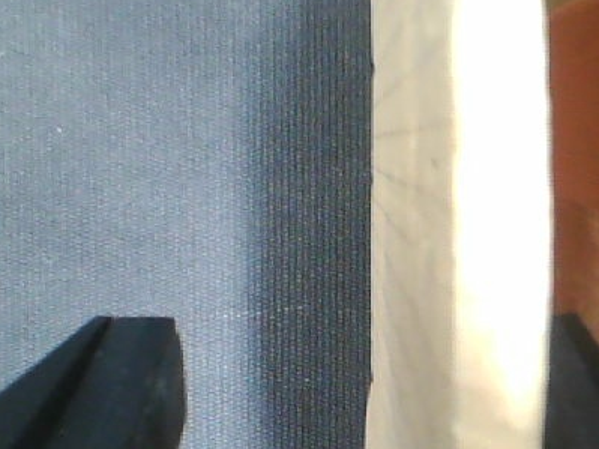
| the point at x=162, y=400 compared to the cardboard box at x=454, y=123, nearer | The cardboard box at x=454, y=123. |
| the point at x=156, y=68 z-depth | 243 mm. |
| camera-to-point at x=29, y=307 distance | 249 mm. |
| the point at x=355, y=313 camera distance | 244 mm. |
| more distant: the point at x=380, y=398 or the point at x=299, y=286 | The point at x=299, y=286. |
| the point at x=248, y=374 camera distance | 249 mm. |
